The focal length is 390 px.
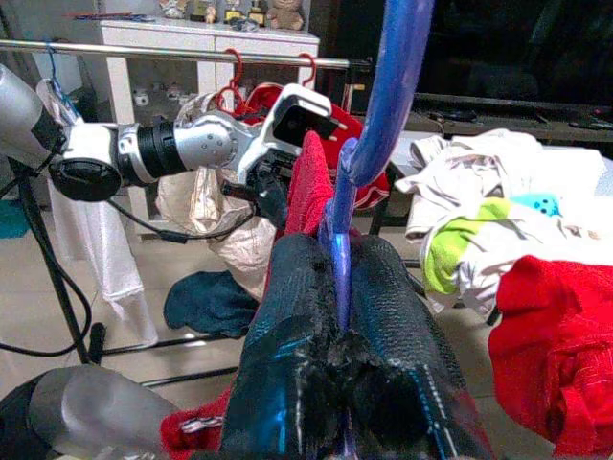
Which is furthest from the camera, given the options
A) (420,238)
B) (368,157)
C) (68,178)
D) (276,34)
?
(276,34)

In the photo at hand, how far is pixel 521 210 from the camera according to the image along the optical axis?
618mm

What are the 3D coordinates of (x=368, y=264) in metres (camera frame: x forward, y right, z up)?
(0.072, 0.012, -0.007)

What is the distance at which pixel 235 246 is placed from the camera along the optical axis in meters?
0.911

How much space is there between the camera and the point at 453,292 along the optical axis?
650 millimetres

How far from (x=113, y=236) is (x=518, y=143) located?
2.915 feet

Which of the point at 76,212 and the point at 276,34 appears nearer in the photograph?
the point at 76,212

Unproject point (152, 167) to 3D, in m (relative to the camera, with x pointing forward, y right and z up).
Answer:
(0.393, -0.157, 0.059)

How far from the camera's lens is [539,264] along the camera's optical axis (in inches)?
19.49

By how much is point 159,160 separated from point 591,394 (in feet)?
1.622

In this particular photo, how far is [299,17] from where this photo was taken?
1.438 metres

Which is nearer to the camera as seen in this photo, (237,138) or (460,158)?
(237,138)

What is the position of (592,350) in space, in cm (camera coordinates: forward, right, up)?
(42.1, 31.4, -13.8)

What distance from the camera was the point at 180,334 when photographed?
1.285 m

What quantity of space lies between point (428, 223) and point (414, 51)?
0.676 metres

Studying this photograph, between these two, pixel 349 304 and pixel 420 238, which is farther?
pixel 420 238

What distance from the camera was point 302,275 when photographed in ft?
0.230

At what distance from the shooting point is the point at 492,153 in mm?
761

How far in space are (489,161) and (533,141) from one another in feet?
0.388

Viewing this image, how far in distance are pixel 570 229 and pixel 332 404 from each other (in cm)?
67.9

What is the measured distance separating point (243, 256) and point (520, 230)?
582mm

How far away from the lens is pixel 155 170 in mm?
397

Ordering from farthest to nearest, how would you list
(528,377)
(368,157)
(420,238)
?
(420,238) → (528,377) → (368,157)
